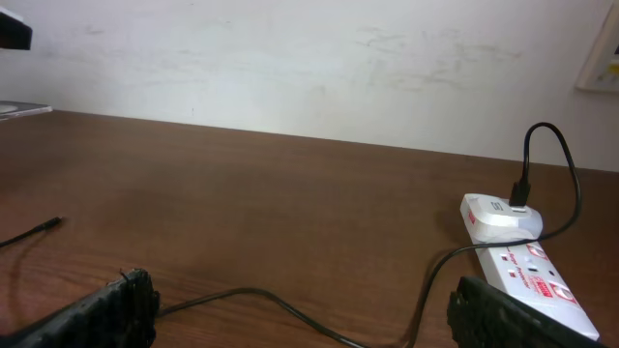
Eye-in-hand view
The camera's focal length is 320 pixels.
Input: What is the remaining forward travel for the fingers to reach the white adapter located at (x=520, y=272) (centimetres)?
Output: Around 16.3 centimetres.
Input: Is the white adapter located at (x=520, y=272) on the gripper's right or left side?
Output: Right.
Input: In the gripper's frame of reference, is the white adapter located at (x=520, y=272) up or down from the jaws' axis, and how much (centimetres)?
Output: Down: 14.1 centimetres.
